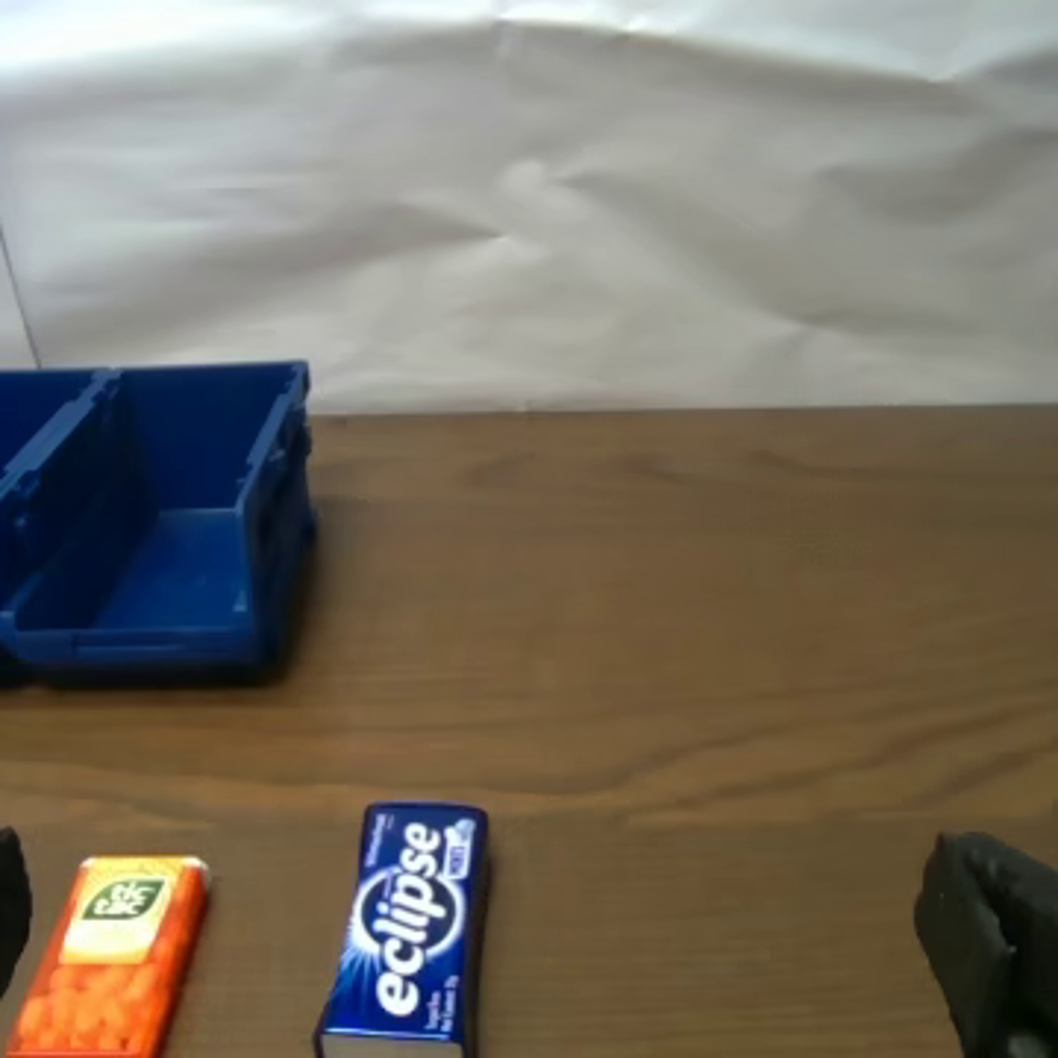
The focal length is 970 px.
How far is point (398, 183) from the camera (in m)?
0.537
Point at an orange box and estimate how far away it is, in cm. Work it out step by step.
Pixel: (107, 988)
Edges: (55, 940), (179, 984)
Size in pixels = √((179 − 55)² + (984 − 940)²) = 132 px
Physical size ≈ 3.7 cm
Distance = focal length × physical size ÷ size in pixels = 970 × 3.7 ÷ 132 = 27.2 cm
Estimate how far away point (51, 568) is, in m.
0.385
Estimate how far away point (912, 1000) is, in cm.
26.6
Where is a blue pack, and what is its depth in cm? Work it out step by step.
Pixel: (401, 1003)
Edges: (347, 927), (481, 939)
Size in pixels = √((481 − 347)² + (939 − 927)²) = 135 px
Physical size ≈ 3.7 cm
Distance = focal length × physical size ÷ size in pixels = 970 × 3.7 ÷ 135 = 26.6 cm
